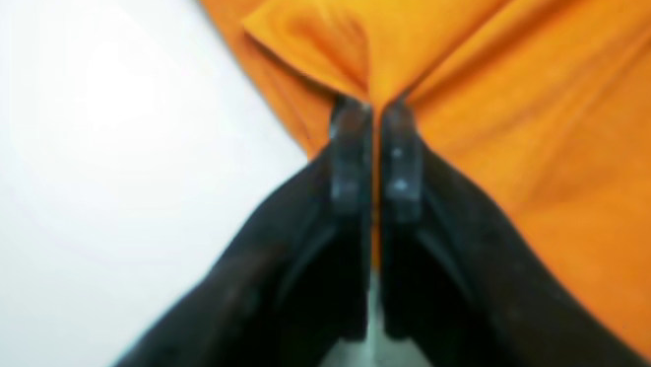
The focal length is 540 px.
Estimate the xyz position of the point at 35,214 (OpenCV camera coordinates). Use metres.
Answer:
(-0.063, 0.007, 0.124)

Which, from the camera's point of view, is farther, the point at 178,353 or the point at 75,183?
the point at 75,183

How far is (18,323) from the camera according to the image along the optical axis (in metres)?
0.122

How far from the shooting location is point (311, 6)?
13.1 centimetres

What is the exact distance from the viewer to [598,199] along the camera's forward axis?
0.149 m

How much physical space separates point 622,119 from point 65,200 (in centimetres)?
15.1

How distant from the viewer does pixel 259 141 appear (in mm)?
133

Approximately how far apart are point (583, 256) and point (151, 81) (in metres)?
0.124

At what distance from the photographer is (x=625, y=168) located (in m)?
0.151

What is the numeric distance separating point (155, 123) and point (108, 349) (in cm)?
5.2

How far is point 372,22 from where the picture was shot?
0.432 feet

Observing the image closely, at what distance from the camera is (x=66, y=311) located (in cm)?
12.4

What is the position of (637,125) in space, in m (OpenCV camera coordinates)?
(0.095, -0.018, 0.153)

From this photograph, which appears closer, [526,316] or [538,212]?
[526,316]

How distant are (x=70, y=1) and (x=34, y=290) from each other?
0.065 metres

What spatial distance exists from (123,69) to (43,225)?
0.128 ft

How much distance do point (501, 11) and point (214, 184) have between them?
0.290 ft

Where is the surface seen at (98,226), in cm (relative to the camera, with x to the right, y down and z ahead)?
(-5.0, 1.0, 12.6)

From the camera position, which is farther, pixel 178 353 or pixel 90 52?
pixel 90 52

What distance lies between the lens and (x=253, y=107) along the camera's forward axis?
133 mm

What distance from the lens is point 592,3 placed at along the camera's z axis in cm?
15.1
